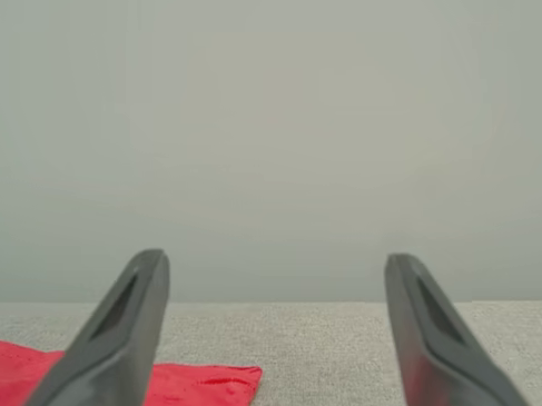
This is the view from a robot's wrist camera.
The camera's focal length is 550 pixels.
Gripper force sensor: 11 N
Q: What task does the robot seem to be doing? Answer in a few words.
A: Handling a piece of cloth
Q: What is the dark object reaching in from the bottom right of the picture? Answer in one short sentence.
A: It is one of the gripper's fingers.
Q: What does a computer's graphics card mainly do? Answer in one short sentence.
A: It renders the images that are shown on the screen.
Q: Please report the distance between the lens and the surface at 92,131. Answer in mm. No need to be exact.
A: 602 mm
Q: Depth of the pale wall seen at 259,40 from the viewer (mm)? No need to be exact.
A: 546 mm
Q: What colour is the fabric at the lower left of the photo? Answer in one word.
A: Red
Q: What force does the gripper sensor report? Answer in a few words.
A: 11 N
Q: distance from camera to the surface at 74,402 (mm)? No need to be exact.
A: 74 mm
